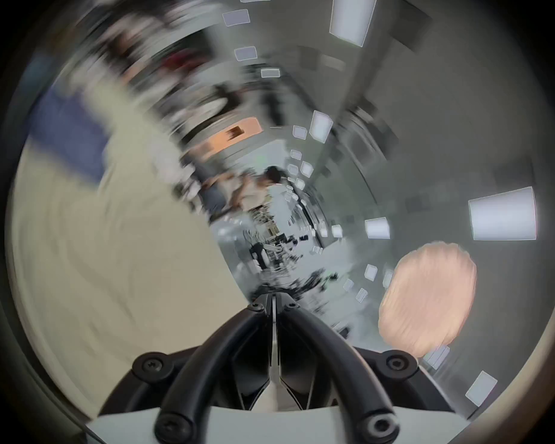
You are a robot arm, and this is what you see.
1. Please tell me the depth of pixel x=204, y=235 as seen from the camera. Measure in cm.
100.6 centimetres
2. Pixel x=188, y=200 and pixel x=188, y=267: which of them is farther from the lens?
pixel x=188, y=200
3. depth of pixel x=235, y=304
Measure in cm.
107.5 centimetres
4. What's the distance from my viewpoint to pixel x=183, y=268, in cm?
64.4 centimetres
